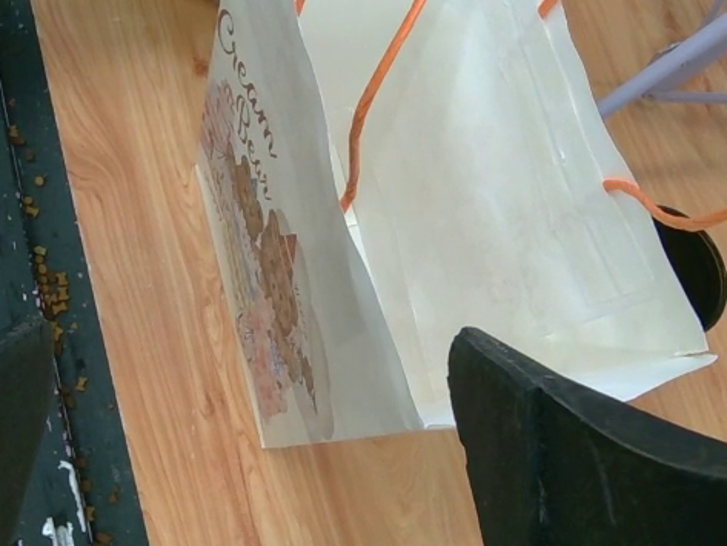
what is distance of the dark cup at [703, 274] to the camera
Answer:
about 468 mm
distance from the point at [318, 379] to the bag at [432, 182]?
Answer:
about 149 mm
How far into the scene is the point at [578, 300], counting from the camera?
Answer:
about 285 mm
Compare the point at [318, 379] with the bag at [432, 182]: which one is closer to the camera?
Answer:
the point at [318, 379]
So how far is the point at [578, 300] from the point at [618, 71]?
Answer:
about 415 mm
